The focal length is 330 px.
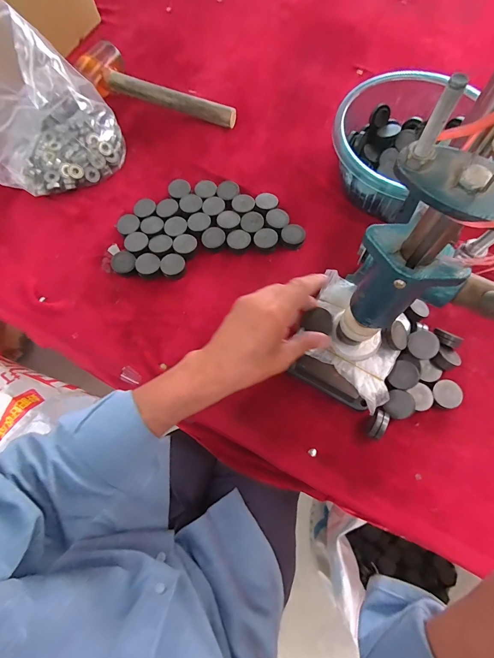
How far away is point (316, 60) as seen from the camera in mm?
591

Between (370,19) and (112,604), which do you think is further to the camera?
(370,19)

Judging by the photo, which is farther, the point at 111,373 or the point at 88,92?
the point at 88,92

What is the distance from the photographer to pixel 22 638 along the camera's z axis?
0.21 metres

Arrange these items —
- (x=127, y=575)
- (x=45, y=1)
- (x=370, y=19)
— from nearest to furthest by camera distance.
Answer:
(x=127, y=575) < (x=45, y=1) < (x=370, y=19)

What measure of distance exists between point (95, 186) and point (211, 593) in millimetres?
590

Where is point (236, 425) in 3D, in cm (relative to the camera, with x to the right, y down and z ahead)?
(-1.1, 10.9, 37.0)

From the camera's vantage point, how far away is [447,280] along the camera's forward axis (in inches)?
8.56

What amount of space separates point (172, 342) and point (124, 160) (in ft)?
1.07

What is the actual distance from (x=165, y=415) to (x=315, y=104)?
567 millimetres

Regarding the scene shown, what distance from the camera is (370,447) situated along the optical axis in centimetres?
36.8

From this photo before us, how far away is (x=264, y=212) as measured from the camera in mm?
473

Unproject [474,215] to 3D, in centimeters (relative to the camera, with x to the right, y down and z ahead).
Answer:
(11.2, -5.6, 16.2)

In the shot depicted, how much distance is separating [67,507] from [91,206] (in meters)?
0.42

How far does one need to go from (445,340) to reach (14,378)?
38.74 inches

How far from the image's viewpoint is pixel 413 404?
0.37 meters

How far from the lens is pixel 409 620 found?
0.720 feet

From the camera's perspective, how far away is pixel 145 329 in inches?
17.10

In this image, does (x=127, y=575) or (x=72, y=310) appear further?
(x=72, y=310)

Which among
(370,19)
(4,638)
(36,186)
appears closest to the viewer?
(4,638)

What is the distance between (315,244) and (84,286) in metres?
0.33

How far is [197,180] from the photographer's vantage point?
502 millimetres

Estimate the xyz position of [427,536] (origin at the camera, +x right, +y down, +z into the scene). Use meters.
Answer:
(0.183, 0.211, 0.333)
